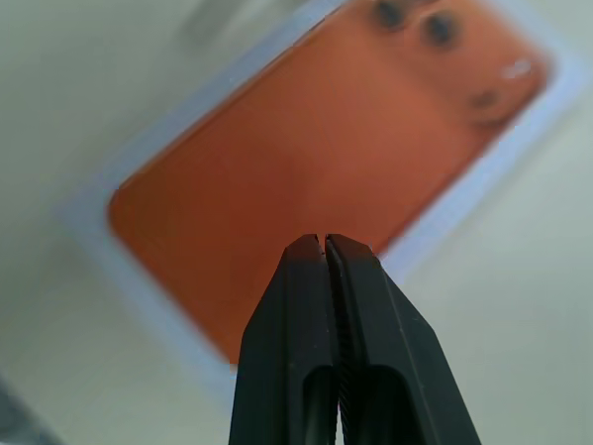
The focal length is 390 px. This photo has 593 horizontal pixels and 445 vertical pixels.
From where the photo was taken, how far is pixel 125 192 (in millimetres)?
114

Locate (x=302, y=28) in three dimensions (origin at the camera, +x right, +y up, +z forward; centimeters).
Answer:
(0.2, 6.7, 13.5)

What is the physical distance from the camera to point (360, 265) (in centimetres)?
7.5

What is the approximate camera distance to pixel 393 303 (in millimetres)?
68

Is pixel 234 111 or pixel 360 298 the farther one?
pixel 234 111

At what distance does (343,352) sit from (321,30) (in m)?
0.112

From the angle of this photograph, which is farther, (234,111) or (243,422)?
(234,111)

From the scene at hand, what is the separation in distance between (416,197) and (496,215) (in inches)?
1.10

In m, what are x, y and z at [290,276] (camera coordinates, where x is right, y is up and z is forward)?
(-0.001, -0.010, 0.073)

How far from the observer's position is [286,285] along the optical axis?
2.78 inches

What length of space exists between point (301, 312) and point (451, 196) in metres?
0.082

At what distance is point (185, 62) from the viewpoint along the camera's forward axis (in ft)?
0.423

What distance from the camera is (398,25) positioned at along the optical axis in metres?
0.136

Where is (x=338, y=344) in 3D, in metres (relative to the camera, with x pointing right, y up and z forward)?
(0.007, -0.020, 0.065)

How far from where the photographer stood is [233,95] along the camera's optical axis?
0.127m

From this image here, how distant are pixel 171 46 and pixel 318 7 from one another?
53 millimetres

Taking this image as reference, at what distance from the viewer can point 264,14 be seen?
13.6 centimetres

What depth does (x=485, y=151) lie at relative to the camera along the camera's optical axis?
5.19 inches
